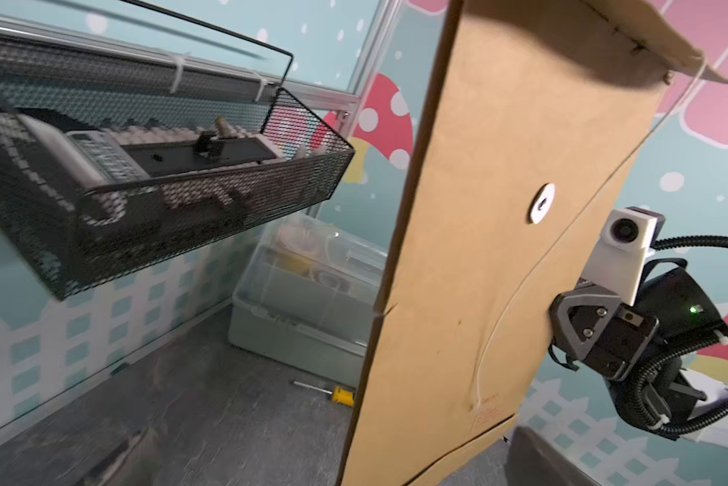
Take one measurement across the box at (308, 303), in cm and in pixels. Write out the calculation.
Physical size ≈ 26.6 cm
Edges: (286, 363), (336, 228)
Size in the image = √((336 - 286)² + (363 - 228)²) = 144 px
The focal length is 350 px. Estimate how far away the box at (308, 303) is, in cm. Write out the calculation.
Depth = focal length × physical size / size in the image = 350 × 26.6 / 144 = 64.7 cm
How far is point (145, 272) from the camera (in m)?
0.53
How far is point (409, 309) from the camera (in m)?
0.18
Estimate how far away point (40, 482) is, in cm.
39.9
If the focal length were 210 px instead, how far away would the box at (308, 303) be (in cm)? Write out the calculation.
Depth = focal length × physical size / size in the image = 210 × 26.6 / 144 = 38.8 cm
